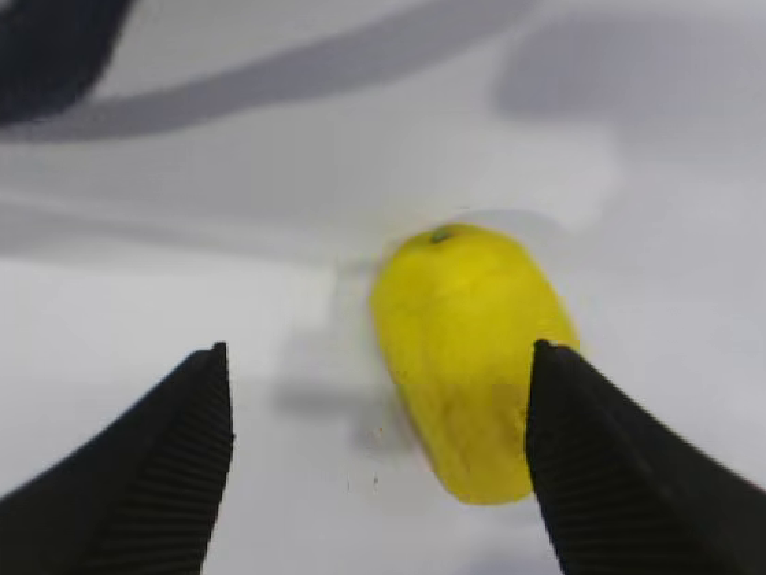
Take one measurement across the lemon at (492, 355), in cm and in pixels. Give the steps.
True span ≈ 4.2 cm
Edges: (402, 397), (568, 321)
Span in the image = √((568 − 402)² + (397 − 321)²) = 183 px
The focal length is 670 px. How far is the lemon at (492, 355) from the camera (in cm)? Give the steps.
Depth = focal length × true span / span in the image = 670 × 4.2 / 183 = 15.4 cm
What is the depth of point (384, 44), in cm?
18.1
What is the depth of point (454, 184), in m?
0.190
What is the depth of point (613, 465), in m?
0.085
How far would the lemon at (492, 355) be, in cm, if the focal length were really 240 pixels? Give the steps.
Depth = focal length × true span / span in the image = 240 × 4.2 / 183 = 5.5 cm
